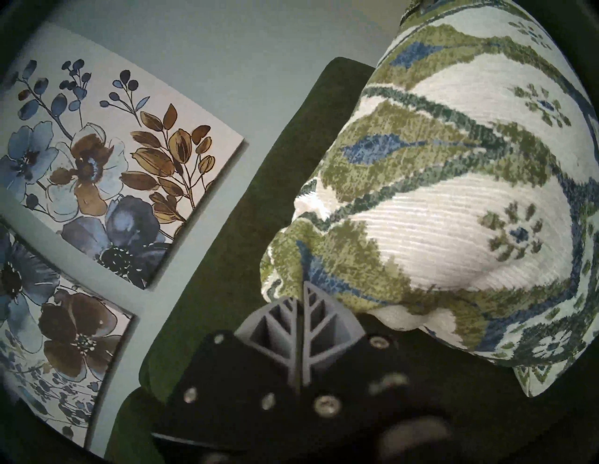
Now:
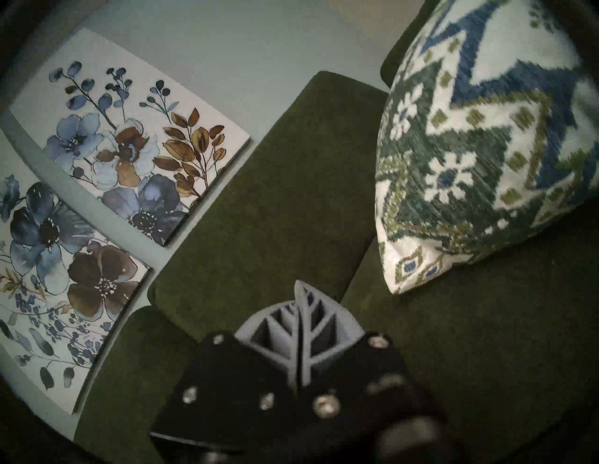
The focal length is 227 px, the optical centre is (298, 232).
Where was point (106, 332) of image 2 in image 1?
[95, 393]
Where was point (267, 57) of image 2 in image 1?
[258, 38]
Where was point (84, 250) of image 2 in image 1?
[52, 300]
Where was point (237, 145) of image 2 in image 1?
[228, 150]
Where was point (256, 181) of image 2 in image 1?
[273, 219]
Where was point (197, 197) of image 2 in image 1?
[181, 222]
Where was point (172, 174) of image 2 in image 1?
[147, 194]
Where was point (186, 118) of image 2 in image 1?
[161, 118]
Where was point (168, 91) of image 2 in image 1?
[135, 84]
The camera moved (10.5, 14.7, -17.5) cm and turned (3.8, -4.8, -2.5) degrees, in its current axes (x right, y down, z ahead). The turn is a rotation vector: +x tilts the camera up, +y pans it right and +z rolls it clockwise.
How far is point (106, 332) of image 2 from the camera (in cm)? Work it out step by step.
In image 1: (95, 393)
Lens distortion: too large to triangulate
Estimated depth ≈ 74.8 cm
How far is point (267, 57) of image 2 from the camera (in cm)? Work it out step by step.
In image 1: (258, 38)
Lens distortion: too large to triangulate
Estimated depth ≈ 110.3 cm
